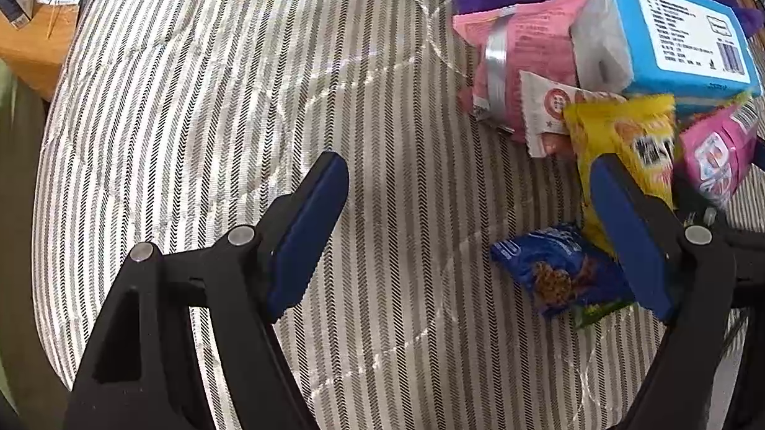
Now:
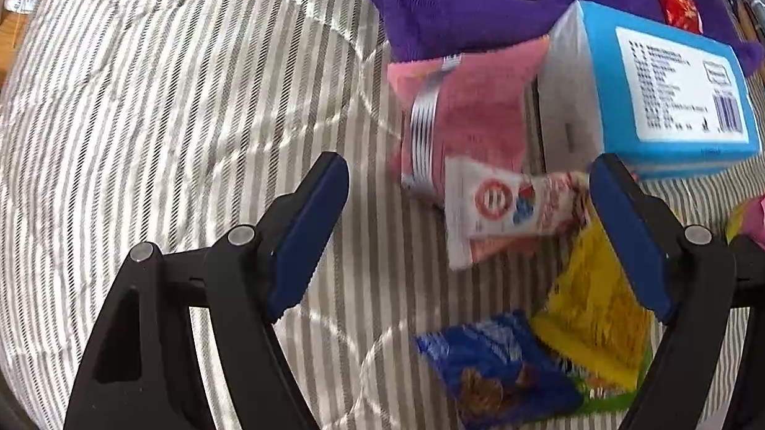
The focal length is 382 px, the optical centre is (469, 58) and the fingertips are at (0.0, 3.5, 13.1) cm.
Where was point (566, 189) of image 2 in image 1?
[608, 101]
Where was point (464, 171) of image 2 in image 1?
[534, 83]
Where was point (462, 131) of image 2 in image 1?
[526, 57]
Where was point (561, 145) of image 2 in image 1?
[597, 78]
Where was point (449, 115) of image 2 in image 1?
[517, 44]
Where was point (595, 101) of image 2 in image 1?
[622, 40]
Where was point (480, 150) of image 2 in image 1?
[541, 71]
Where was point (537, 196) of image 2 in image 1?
[587, 103]
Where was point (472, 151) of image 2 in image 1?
[536, 71]
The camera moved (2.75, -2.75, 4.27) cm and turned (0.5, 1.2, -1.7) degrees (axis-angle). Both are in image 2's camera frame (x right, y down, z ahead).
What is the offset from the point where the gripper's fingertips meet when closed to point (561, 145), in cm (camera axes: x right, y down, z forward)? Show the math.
Same point in image 1: (597, 78)
Lens distortion: small
Without the rotation = (597, 78) rotated by (-0.5, -1.2, 1.7) degrees = (588, 85)
Disparity in y = 85 - 145 = -60 px
Pixels from centre = 85 - 58 = 27 px
Depth = (focal length * move down - pixels from centre * move ahead) / disparity = (382 * (-2.75) - 27 * 4.27) / (-60) = (-1050.5 - 115.29) / (-60) = -1165.79 / (-60) = 19.4 cm
Right of the camera: about 4.9 cm
Down from the camera: about 4.6 cm
Offset = (right, down, depth) - fingertips = (4.9, 4.6, 19.4) - (0.0, 3.5, 13.1) = (4.9, 1.1, 6.3) cm
Between the fingers? no
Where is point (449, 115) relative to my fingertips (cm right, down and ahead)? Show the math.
Same point in image 1: (517, 44)
Lens distortion: small
Without the rotation = (517, 44) rotated by (-0.5, -1.2, 1.7) degrees = (509, 49)
Disparity in y = 49 - 115 = -66 px
Pixels from centre = 49 - 58 = -9 px
Depth = (focal length * move down - pixels from centre * move ahead) / disparity = (382 * (-2.75) - (-9) * 4.27) / (-66) = (-1050.5 - (-38.43)) / (-66) = -1012.07 / (-66) = 15.3 cm
Right of the camera = (x - centre x) * depth / focal length = (449 - 469) * 15.3 / 382 = -0.8 cm
Down from the camera = (y - centre y) * depth / focal length = (115 - 58) * 15.3 / 382 = 2.3 cm
Offset = (right, down, depth) - fingertips = (-0.8, 2.3, 15.3) - (0.0, 3.5, 13.1) = (-0.8, -1.2, 2.2) cm
Between the fingers? no
